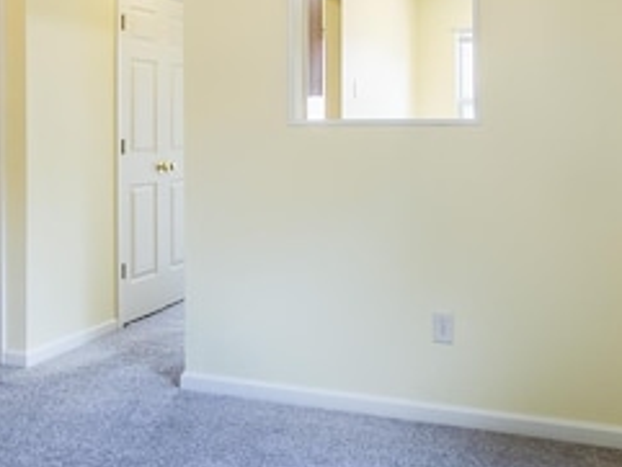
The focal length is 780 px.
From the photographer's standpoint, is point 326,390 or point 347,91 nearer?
point 326,390

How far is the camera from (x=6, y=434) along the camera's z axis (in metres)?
3.12

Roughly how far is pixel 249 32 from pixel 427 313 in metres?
1.42

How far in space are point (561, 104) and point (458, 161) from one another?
446 mm

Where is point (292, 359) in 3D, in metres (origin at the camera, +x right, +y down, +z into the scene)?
(-0.08, 0.53, 3.47)

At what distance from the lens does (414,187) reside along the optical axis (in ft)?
10.4

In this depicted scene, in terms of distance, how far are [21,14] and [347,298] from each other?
7.03ft

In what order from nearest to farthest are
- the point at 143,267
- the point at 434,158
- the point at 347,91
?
1. the point at 434,158
2. the point at 347,91
3. the point at 143,267

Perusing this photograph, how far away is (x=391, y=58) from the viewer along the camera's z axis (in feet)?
15.7

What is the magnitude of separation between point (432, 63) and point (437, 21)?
10.2 inches

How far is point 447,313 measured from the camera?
10.4 ft

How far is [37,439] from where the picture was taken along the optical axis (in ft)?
10.1

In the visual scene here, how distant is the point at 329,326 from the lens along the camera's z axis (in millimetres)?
3386

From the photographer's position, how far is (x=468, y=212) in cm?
310

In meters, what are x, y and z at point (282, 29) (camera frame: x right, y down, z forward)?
(-0.12, -0.89, 3.30)

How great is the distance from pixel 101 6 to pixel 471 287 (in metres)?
2.64

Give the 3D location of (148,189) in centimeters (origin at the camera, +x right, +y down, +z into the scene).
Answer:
(-100, -29, 481)

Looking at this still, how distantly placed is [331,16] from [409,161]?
1257mm

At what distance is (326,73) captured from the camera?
3.70 metres

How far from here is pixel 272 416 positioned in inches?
131

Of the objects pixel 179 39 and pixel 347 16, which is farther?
pixel 179 39

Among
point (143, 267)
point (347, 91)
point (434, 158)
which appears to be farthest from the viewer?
point (143, 267)
